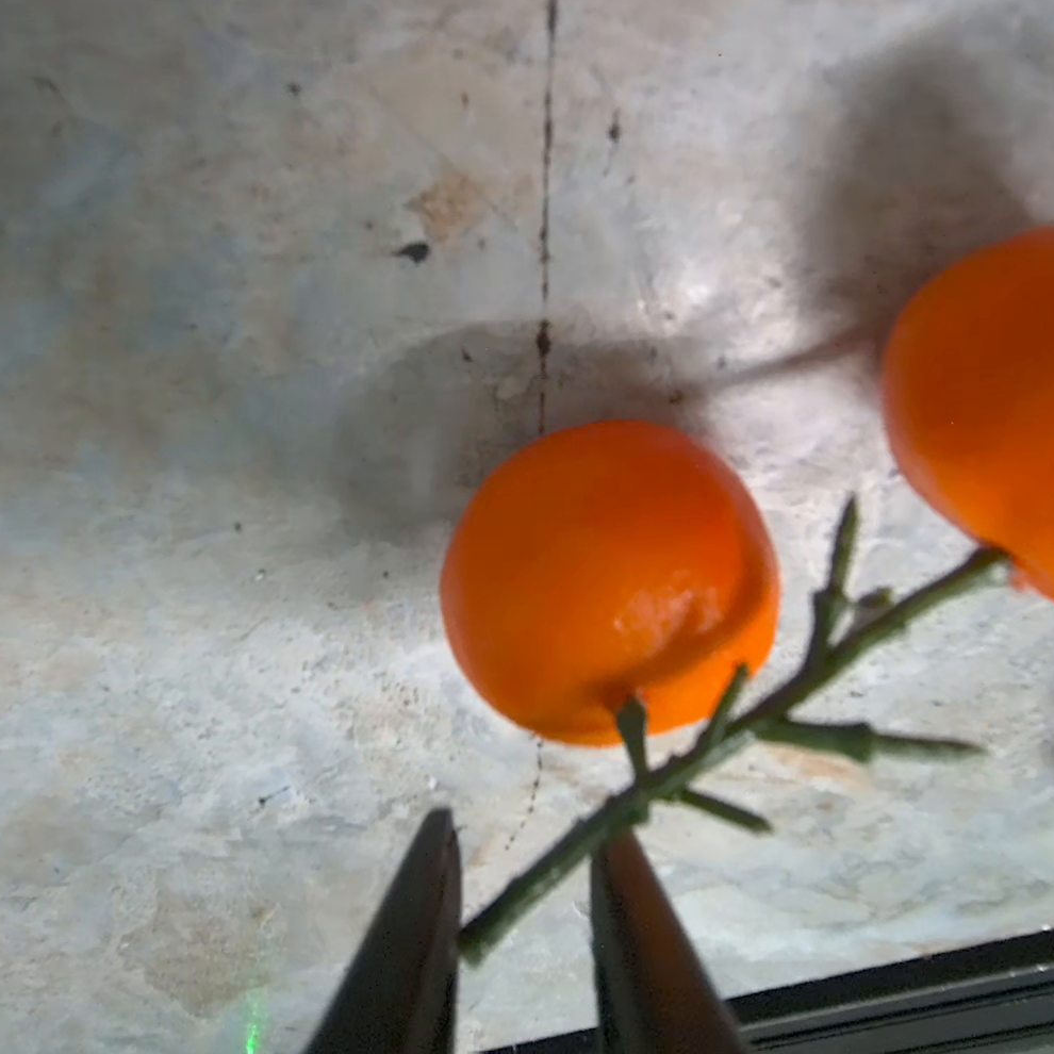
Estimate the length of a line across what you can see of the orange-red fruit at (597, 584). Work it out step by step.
True span ≈ 3.9 cm
Edge pixels: (446, 623), (769, 541)
Apparent span = √((769 − 446)² + (623 − 541)²) = 333 px
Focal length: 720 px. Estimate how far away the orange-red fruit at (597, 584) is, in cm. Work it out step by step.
Depth = focal length × true span / apparent span = 720 × 3.9 / 333 = 8.4 cm
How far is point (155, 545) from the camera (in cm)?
10.8
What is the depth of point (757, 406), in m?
0.098
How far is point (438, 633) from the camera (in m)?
0.120
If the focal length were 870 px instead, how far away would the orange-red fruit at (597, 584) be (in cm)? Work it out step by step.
Depth = focal length × true span / apparent span = 870 × 3.9 / 333 = 10.2 cm
